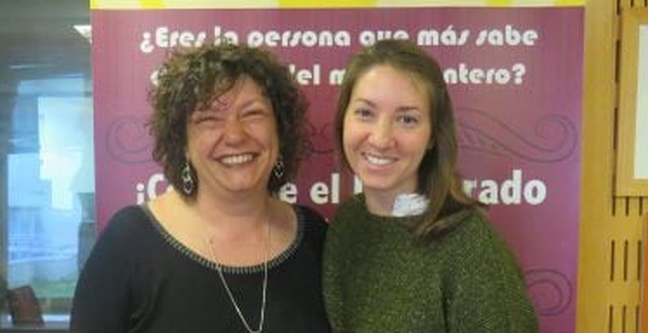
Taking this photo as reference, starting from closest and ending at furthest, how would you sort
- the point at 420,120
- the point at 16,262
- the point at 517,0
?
the point at 420,120 → the point at 517,0 → the point at 16,262

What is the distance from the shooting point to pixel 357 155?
1191 millimetres

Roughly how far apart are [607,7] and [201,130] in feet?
4.36

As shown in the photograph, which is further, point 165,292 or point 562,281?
point 562,281

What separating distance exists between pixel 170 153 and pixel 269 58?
0.92ft

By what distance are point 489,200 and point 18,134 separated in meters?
1.54

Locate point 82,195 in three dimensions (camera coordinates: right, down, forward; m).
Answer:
(-0.83, 0.10, 2.11)

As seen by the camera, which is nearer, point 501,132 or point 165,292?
point 165,292

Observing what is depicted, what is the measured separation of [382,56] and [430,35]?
657 mm

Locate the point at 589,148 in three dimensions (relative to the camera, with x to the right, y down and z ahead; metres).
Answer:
(0.79, -0.06, 1.94)

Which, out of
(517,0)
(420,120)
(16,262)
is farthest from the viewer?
(16,262)

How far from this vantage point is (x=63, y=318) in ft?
6.98

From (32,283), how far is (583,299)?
1.80m

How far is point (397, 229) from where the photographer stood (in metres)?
1.20

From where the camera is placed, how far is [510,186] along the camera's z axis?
5.99ft

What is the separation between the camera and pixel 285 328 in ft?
4.02

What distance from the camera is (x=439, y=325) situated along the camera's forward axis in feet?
3.64

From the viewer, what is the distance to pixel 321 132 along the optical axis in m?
1.82

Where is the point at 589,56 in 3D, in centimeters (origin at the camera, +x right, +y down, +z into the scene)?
(78, -33, 192)

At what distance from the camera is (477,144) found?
1815 mm

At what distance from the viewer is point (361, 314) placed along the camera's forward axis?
3.90 ft

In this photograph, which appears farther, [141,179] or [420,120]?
[141,179]

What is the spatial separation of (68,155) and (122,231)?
39.1 inches
